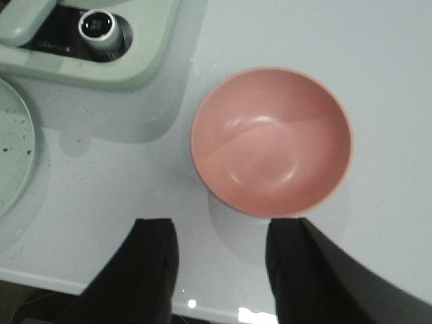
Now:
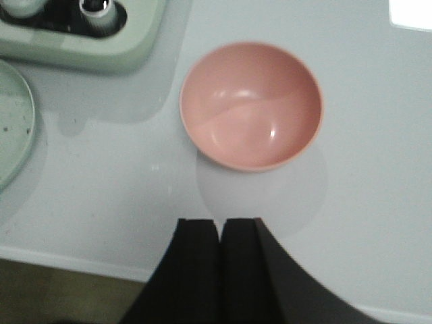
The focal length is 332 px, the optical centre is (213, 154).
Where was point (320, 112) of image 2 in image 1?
[346, 151]
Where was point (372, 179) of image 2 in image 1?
[396, 216]
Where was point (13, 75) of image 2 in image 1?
[10, 91]
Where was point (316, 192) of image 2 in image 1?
[334, 229]
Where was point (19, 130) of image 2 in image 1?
[20, 151]
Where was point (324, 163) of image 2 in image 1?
[345, 197]
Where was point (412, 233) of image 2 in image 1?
out of view
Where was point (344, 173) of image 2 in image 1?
[367, 208]
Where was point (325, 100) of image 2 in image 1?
[352, 123]
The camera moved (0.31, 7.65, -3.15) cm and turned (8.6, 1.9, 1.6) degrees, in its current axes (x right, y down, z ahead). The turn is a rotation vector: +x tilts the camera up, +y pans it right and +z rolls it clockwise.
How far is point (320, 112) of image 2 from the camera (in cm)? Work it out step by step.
Match in image 1: (346, 151)
Lens distortion: small
Corrected for the turn = (346, 151) rotated by (-8.6, -1.9, -1.6) degrees = (335, 197)
Disparity in y = 197 - 112 = 85 px
Pixels from centre = 197 - 154 = 43 px
Depth = (focal length * move down - pixels from centre * move ahead) / disparity = (332 * 7.65 - 43 * (-3.15)) / 85 = (2539.8 - (-135.45)) / 85 = 2675.25 / 85 = 31.5 cm
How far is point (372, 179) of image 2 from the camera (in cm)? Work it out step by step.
Match in image 1: (396, 216)
Lens distortion: small
Corrected for the turn = (396, 216) rotated by (-8.6, -1.9, -1.6) degrees = (391, 263)
Disparity in y = 263 - 179 = 84 px
Pixels from centre = 263 - 154 = 109 px
Depth = (focal length * move down - pixels from centre * move ahead) / disparity = (332 * 7.65 - 109 * (-3.15)) / 84 = (2539.8 - (-343.35)) / 84 = 2883.15 / 84 = 34.3 cm
